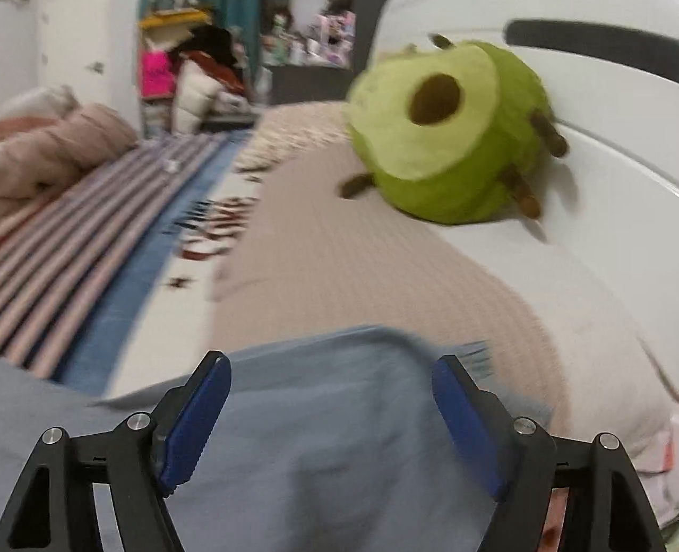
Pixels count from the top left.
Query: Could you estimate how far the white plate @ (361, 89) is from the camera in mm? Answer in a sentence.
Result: I'd need a view that shows the white plate, and this one doesn't.
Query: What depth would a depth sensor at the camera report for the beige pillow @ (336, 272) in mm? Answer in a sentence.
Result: The beige pillow @ (336, 272) sits about 311 millimeters away.
